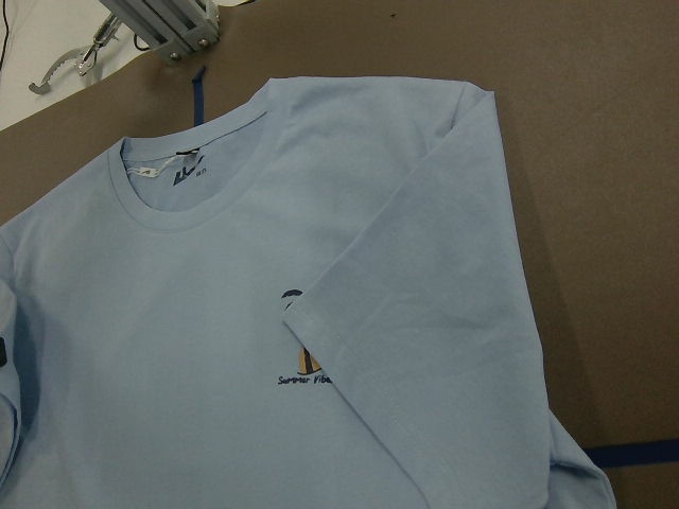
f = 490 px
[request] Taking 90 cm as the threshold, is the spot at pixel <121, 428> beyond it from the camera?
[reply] no
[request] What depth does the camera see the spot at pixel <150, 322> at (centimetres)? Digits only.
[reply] 38.5
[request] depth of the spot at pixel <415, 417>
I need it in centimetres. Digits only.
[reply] 27.9
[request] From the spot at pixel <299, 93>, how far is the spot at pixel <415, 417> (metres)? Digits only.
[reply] 0.261
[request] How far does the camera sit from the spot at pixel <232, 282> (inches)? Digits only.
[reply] 14.3
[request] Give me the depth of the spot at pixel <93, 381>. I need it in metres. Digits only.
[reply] 0.390
